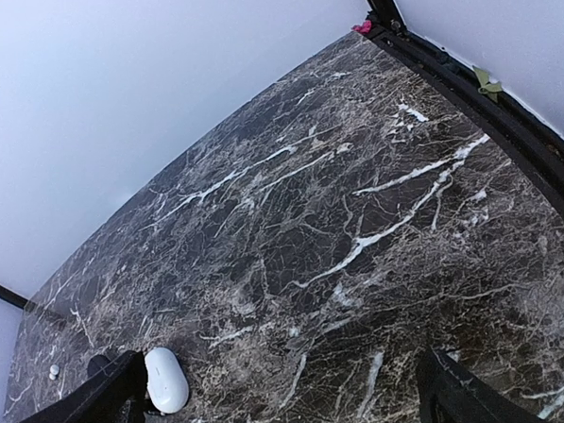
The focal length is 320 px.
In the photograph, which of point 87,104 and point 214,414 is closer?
point 214,414

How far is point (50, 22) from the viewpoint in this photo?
1.104 feet

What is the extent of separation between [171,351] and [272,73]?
409mm

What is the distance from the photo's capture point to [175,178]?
1.544 ft

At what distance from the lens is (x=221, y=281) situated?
0.956 ft

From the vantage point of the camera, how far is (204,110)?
497 millimetres

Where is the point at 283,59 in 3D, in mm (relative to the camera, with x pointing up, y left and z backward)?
(234, -3, -459)

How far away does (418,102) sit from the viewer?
0.867 ft

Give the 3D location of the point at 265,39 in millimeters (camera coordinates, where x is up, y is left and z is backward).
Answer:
(255, 24, -433)

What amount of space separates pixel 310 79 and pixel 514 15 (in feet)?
0.871

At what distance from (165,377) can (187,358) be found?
0.033 metres

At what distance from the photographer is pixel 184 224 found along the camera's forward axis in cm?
38.3

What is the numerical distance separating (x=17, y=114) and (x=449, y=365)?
648 mm

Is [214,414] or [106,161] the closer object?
[214,414]

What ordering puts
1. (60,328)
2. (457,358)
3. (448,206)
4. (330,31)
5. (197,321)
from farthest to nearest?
1. (60,328)
2. (330,31)
3. (197,321)
4. (448,206)
5. (457,358)

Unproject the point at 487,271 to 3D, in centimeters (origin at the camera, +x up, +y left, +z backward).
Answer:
(-3.5, -12.1, -16.2)

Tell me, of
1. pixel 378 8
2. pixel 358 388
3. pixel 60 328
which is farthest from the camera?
pixel 60 328

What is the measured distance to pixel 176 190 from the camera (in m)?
0.449

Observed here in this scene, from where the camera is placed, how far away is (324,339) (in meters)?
0.203

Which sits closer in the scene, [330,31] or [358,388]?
[358,388]

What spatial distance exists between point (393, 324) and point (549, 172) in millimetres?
151

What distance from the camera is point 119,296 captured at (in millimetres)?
396

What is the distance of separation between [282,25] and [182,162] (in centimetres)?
26.0
